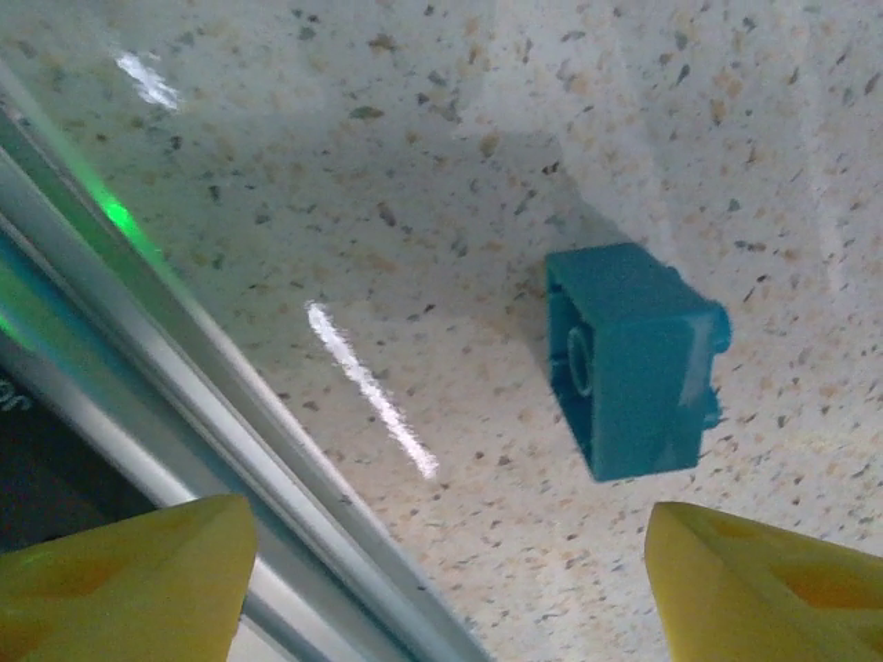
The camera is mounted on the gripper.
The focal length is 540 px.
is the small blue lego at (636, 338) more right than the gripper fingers yes
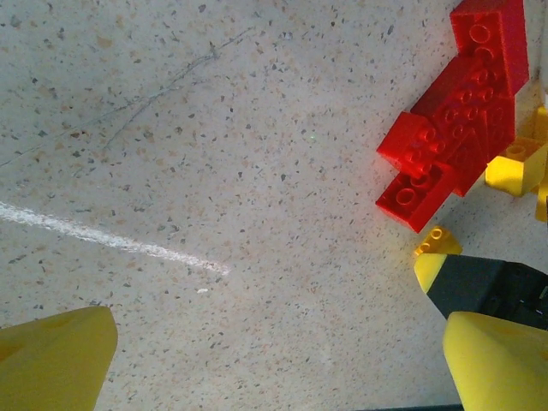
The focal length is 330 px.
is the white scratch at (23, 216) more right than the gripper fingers no
